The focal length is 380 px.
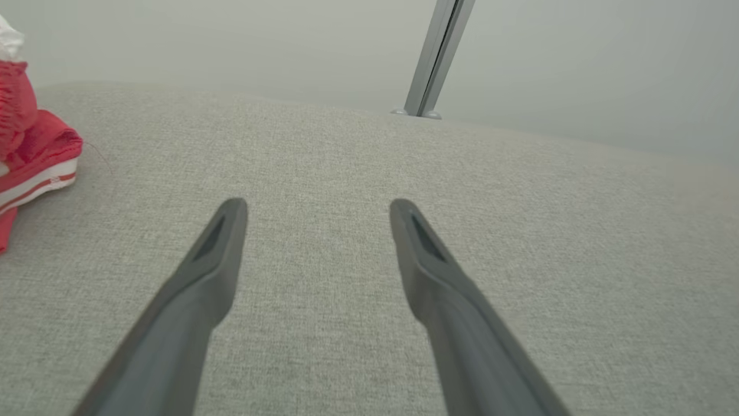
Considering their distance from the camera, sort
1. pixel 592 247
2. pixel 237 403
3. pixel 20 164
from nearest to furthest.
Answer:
pixel 237 403 < pixel 20 164 < pixel 592 247

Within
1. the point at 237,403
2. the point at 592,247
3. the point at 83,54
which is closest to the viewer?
the point at 237,403

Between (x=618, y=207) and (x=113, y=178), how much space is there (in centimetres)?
40.1

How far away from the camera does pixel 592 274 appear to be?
26.5cm

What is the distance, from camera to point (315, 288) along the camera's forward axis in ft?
0.69

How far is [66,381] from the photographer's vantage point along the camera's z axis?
0.490ft

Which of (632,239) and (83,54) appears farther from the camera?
(83,54)

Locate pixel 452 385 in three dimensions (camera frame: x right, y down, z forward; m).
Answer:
(0.014, 0.031, 0.069)

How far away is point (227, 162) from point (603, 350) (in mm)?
269

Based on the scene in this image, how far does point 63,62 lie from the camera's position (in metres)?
0.61

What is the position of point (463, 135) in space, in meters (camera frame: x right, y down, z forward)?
(0.095, -0.075, 0.390)

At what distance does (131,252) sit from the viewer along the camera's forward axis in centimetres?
20.1

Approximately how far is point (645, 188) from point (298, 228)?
335 mm

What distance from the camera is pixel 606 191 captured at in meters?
0.35

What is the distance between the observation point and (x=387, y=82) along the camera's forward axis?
0.69 metres

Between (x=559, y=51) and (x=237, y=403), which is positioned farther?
(x=559, y=51)

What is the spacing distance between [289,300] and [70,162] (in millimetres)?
167

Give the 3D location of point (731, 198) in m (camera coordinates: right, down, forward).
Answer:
(0.370, -0.010, 0.406)

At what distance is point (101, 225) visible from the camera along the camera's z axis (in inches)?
8.26

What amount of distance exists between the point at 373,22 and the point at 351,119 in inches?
12.87

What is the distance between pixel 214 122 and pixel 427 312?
12.02 inches

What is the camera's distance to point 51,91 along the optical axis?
0.33m

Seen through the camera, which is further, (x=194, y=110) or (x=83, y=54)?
(x=83, y=54)
